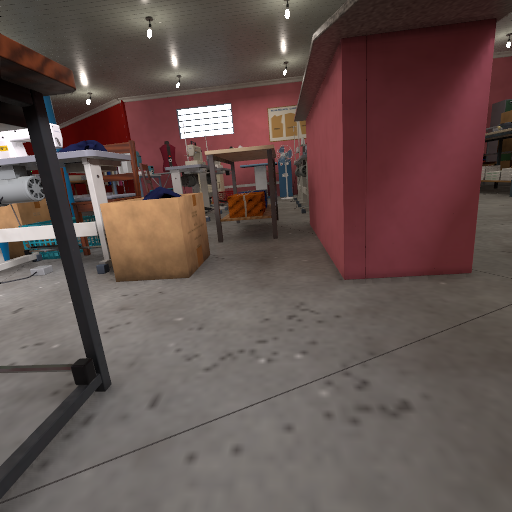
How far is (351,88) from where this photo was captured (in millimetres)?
1230

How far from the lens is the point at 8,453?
62.0 cm

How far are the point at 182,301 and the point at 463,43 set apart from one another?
1550 millimetres

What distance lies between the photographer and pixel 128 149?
8.681 ft

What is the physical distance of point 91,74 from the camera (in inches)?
243.99

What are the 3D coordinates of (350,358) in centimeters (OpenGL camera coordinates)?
(26.4, -28.7, -83.4)

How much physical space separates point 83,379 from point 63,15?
5.41 metres

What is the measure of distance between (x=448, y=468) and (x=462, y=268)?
3.658 ft

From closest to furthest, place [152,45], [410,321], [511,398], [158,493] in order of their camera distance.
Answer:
[158,493] → [511,398] → [410,321] → [152,45]

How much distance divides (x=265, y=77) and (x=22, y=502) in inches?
329.10

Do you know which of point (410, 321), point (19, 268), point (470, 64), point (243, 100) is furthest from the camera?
point (243, 100)

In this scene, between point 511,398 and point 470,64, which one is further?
point 470,64

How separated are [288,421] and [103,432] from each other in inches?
15.93

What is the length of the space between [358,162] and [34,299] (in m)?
1.74

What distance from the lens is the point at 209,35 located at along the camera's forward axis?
500.0cm

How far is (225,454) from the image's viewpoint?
57.4 centimetres

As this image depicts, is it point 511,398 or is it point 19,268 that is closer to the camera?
point 511,398

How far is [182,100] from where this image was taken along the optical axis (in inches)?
310.53

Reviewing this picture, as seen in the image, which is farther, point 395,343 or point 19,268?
point 19,268

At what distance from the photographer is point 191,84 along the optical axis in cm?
735.7

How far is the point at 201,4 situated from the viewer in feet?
13.51

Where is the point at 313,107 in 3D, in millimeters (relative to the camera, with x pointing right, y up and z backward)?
(426, 1100, -2210)

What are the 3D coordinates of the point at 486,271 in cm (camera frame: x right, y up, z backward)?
(107.5, -7.2, -139.1)
